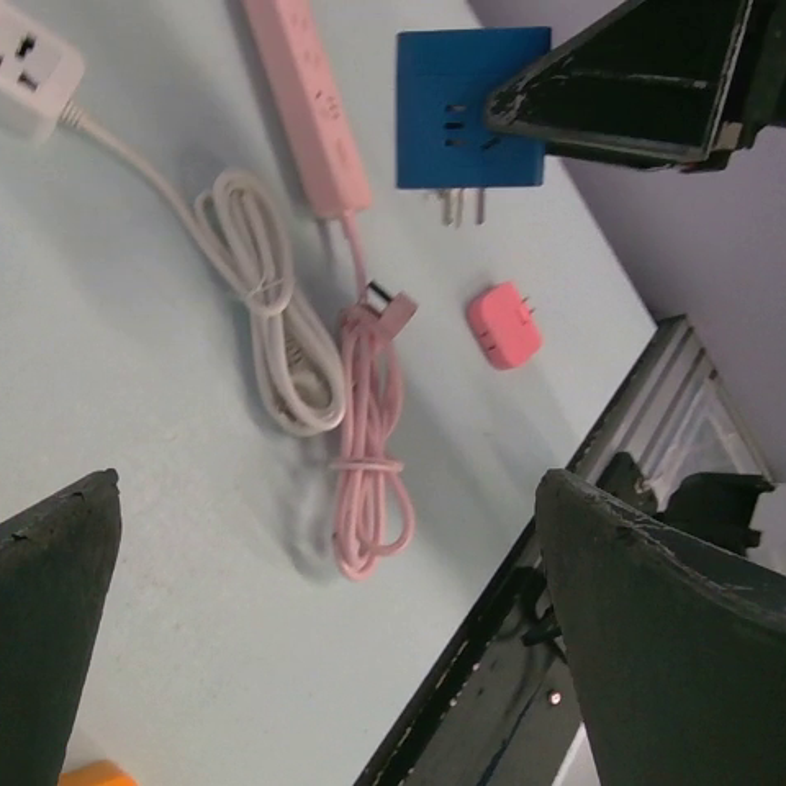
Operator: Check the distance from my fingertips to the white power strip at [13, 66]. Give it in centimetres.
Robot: Approximately 34.2 centimetres.
